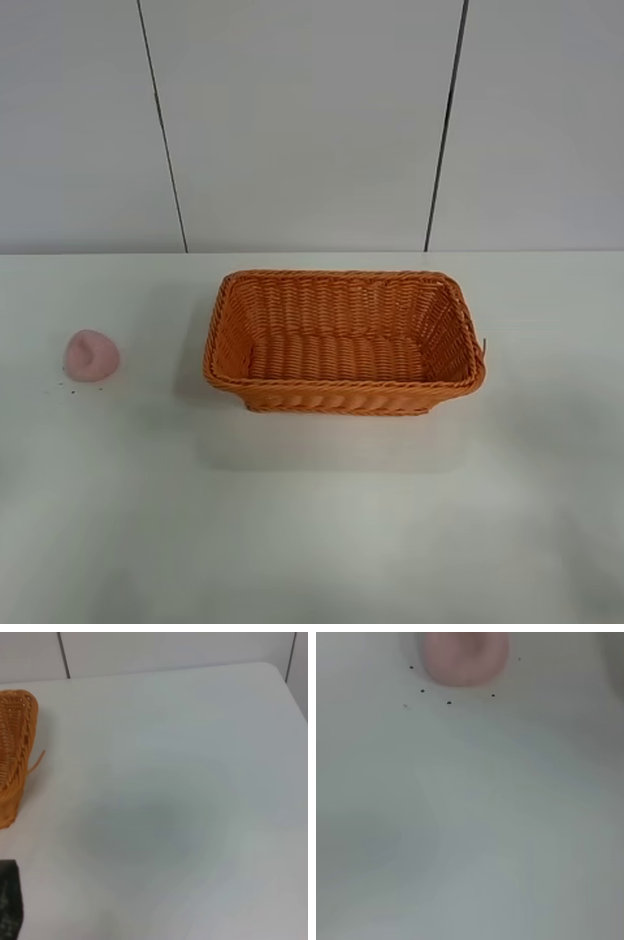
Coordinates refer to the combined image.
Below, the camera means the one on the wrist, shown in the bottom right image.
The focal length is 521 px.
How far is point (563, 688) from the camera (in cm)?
48.3
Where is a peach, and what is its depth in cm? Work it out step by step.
Position in the image: (463, 638)
Edges: (419, 640), (509, 640)
Size in pixels = 509 - 419 = 90 px
Physical size ~ 8.3 cm
Distance = focal length * physical size / size in pixels = 521 * 8.3 / 90 = 48.0 cm
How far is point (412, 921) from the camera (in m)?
0.38
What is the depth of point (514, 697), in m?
0.48
